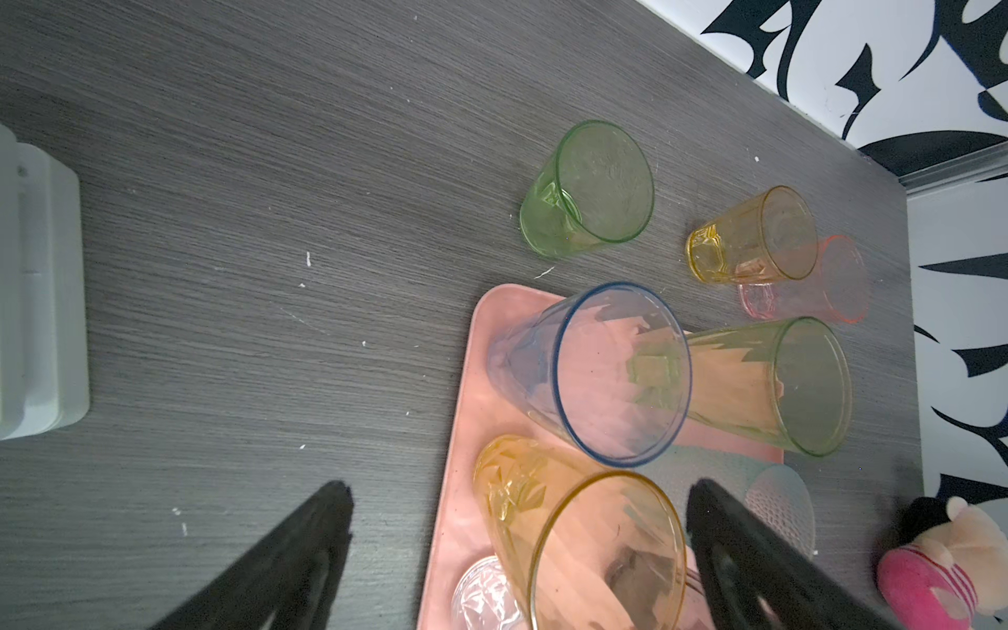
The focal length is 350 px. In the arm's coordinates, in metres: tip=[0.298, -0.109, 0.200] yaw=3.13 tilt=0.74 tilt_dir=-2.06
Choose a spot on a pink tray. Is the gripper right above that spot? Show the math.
Pink tray: at (488, 416)
Going straight down, the gripper lands at: (416, 418)
Error right in the image ≈ 0.057 m
Error up in the image ≈ -0.001 m
Image right, in the arm's axes = (cos(yaw), sin(yaw)) = (cos(3.13), sin(3.13)) = (-1.000, 0.012)
Image up, in the arm's axes = (-sin(yaw), cos(yaw)) = (-0.012, -1.000)
Move = error right * image right + error up * image up = 0.057 * (-1.000, 0.012) + (-0.001) * (-0.012, -1.000) = (-0.057, 0.002) m
Target = tip + move = (0.298, -0.109) + (-0.057, 0.002) = (0.241, -0.107) m
Distance to move = sqrt((-0.057)^2 + 0.002^2) = 0.057 m
Lined up (within 0.02 m)? 0.057 >= 0.02, so no
